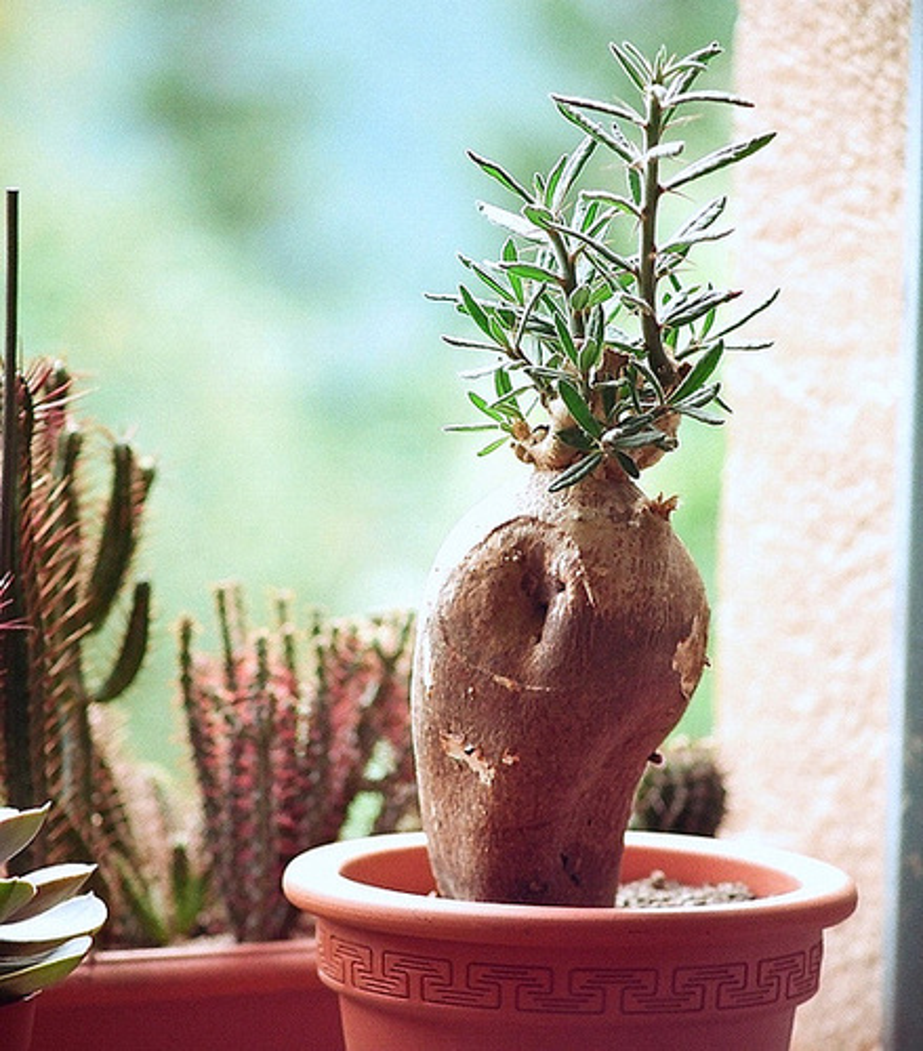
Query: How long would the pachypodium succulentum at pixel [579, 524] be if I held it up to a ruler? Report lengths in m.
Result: 0.208
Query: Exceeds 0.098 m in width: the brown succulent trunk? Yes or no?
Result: no
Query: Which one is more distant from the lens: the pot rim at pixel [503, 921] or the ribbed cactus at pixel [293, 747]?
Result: ribbed cactus
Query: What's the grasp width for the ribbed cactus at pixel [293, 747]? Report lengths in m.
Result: 0.073
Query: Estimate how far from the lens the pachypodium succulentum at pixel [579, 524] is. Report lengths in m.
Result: 0.560
